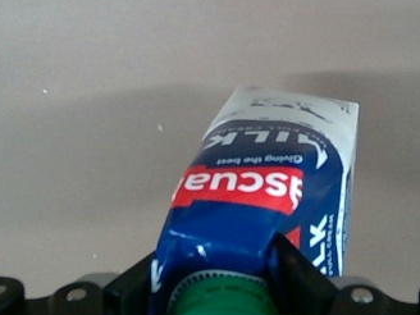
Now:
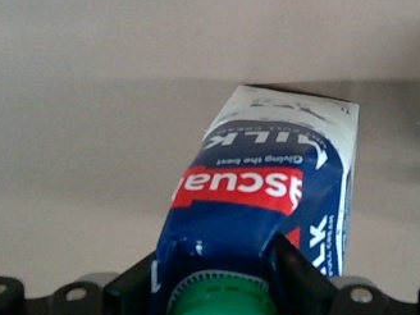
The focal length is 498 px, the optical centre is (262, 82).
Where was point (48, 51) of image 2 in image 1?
[374, 98]
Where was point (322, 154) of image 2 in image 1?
moved
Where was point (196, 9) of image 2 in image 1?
out of view
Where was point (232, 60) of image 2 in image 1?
out of view
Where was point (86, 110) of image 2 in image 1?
[401, 142]
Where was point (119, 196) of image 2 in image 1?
out of view
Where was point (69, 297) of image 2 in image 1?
on the gripper
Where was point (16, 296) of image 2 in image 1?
on the gripper
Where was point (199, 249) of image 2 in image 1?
moved
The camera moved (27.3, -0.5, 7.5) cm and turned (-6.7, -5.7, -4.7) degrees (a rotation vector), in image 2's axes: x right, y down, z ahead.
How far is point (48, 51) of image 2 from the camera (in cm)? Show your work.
Same point in image 1: (374, 98)
Lens distortion: small
With the camera's turn undone = (374, 98) rotated by (6.7, 5.7, 4.7) degrees = (428, 51)
Disparity in x = 428 - 48 = 380 px
Pixels from centre = 428 - 262 = 166 px
Depth = (focal length × move right - pixels from centre × move ahead) / disparity = (498 × 27.3 - 166 × 7.5) / 380 = (13595.4 - 1245) / 380 = 12350.4 / 380 = 32.5 cm
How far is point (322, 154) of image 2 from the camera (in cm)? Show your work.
Same point in image 1: it moved, so can't triangulate
Depth ≈ 18.0 cm
